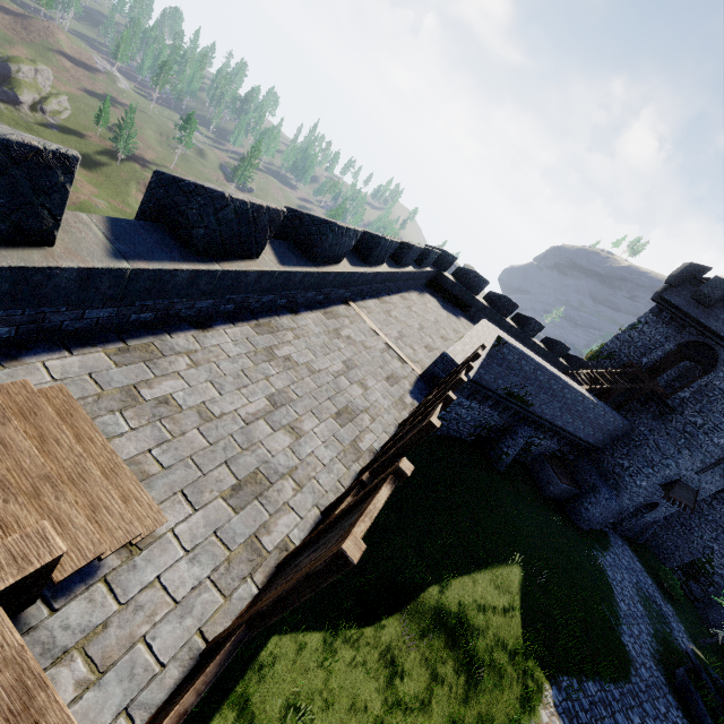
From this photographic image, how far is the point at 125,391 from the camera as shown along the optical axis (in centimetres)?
416

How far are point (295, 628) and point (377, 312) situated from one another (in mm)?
9941

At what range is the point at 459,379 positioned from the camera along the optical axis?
5.61 m

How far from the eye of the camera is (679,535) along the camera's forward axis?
31.9 m

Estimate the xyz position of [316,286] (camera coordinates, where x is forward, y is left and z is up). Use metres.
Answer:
(8.12, 1.03, 1.69)

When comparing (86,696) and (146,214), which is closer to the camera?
(86,696)

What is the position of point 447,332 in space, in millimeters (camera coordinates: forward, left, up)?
(15242, -3596, 1262)

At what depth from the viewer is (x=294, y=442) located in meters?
5.28

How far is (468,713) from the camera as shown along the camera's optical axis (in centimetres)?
1118

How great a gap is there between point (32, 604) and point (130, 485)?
3.48 ft

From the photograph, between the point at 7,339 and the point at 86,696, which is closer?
the point at 86,696

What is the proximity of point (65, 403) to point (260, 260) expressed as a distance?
11.8 ft

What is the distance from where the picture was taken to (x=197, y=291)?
204 inches

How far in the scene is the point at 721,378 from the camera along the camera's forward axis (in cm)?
2266

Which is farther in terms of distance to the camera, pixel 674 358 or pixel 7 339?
pixel 674 358

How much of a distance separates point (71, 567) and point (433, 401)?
469 centimetres

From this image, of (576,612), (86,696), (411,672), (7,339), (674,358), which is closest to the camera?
(86,696)

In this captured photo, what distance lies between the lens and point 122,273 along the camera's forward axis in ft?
13.1

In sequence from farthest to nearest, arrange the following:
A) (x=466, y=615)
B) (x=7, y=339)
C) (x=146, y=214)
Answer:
(x=466, y=615) → (x=146, y=214) → (x=7, y=339)

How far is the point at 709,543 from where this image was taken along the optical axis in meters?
30.2

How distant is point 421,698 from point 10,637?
1316 centimetres

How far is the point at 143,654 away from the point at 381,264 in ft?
34.0

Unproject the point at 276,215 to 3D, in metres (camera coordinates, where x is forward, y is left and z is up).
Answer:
(5.64, 1.33, 2.28)
